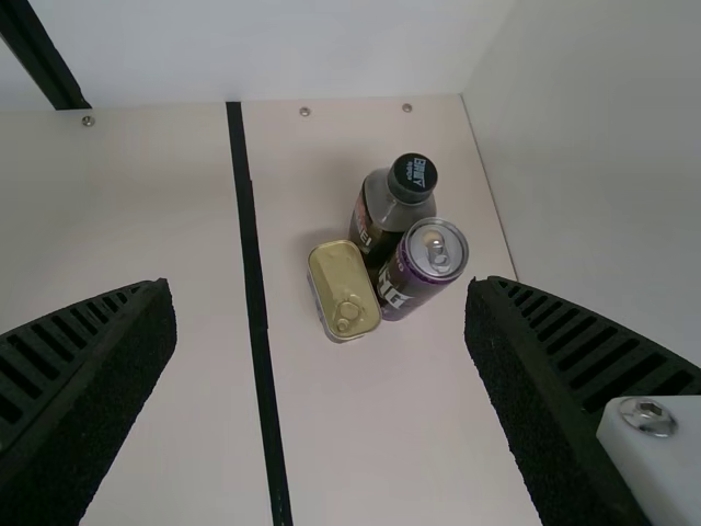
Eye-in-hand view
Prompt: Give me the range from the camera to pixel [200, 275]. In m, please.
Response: 0.463m.

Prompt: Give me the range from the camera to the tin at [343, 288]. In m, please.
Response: 0.435m.

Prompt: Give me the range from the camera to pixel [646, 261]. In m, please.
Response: 0.357m.

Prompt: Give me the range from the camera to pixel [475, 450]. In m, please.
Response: 0.449m.

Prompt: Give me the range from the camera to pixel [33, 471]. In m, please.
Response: 0.061m.

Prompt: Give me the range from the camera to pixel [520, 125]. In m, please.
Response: 0.494m.

